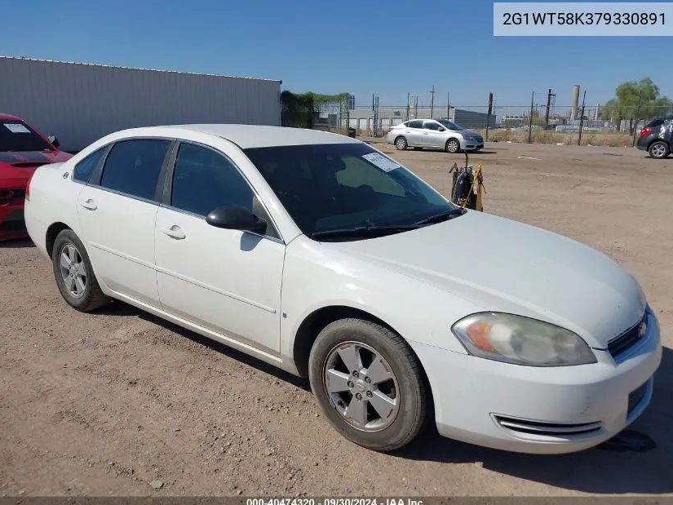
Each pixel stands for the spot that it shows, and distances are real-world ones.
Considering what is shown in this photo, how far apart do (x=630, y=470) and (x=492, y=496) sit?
0.75m

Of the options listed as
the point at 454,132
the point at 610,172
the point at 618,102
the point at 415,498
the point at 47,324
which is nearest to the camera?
the point at 415,498

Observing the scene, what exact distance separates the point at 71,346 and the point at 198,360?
3.25 feet

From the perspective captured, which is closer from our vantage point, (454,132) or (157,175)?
(157,175)

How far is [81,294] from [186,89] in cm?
2229

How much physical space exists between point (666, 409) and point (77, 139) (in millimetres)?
22356

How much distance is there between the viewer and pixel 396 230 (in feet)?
11.0

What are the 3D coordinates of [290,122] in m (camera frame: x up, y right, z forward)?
(7.53, -2.65, 33.11)

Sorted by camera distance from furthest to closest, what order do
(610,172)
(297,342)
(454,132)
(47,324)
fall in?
(454,132)
(610,172)
(47,324)
(297,342)

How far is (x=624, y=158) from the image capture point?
2211cm

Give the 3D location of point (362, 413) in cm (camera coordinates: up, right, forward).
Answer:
(-82, 13, 289)

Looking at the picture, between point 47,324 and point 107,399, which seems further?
point 47,324

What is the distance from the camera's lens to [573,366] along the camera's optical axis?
8.02ft

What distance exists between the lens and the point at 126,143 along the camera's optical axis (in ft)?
14.2

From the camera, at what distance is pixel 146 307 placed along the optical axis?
4102 mm

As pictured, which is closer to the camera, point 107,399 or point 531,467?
point 531,467

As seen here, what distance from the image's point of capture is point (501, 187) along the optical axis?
1310 centimetres

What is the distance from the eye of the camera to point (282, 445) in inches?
117

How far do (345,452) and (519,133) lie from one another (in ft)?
130

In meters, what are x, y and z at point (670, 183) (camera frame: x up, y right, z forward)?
(1.69, 8.24, 13.99)

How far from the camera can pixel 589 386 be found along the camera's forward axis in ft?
7.91

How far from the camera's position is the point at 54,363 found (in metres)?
3.86

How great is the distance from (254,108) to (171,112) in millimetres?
5223
